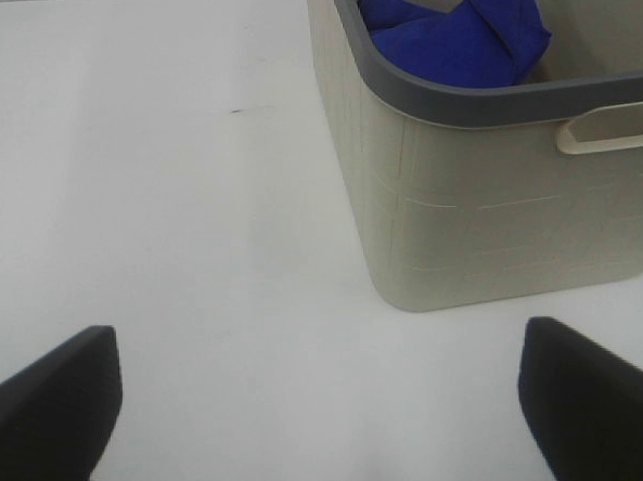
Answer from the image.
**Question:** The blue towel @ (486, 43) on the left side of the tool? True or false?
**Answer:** False

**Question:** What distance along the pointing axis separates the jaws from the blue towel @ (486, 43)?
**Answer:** Approx. 356 mm

